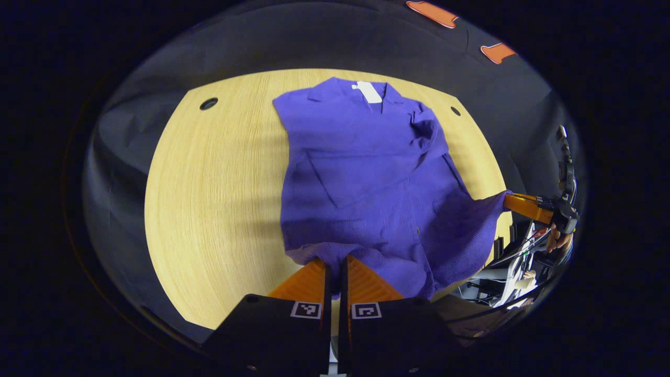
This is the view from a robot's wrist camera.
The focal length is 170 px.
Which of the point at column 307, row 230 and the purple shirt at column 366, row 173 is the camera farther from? purple shirt at column 366, row 173
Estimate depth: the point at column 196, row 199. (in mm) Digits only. 234
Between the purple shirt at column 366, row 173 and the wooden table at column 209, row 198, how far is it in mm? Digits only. 293
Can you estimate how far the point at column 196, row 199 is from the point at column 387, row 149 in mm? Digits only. 392
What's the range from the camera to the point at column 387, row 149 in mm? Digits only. 319
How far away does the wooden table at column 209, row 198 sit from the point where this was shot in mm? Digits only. 241
